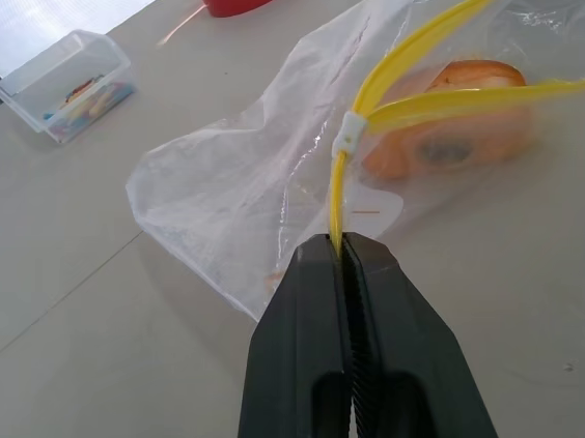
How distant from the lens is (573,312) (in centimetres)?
12.7

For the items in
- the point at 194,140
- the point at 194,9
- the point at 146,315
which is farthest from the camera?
the point at 194,9

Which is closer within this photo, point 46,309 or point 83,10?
point 46,309

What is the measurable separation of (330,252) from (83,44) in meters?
0.430

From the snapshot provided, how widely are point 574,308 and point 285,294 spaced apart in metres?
0.106

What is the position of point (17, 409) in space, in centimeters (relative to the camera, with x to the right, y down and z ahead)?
(-12.6, 8.8, 18.8)

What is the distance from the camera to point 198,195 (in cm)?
22.4

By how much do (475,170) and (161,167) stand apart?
0.176 m

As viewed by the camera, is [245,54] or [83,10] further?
[83,10]

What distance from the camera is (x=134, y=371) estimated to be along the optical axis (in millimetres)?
178

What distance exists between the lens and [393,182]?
18.4 centimetres

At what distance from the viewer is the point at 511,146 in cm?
17.7

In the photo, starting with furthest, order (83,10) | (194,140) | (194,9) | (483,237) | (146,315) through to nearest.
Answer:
(83,10)
(194,9)
(194,140)
(146,315)
(483,237)

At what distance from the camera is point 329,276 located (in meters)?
0.076

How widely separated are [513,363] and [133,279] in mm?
177

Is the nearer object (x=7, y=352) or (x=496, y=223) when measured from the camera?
(x=496, y=223)

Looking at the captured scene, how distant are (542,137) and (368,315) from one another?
0.500 feet

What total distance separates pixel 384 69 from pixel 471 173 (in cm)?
9.4

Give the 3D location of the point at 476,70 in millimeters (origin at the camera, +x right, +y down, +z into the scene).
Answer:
(76, -61, 166)

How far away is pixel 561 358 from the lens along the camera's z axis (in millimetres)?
121

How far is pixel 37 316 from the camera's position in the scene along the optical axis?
225mm

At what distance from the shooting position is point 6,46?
0.652 m

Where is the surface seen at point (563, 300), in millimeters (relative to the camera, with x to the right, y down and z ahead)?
(87, 26, 130)
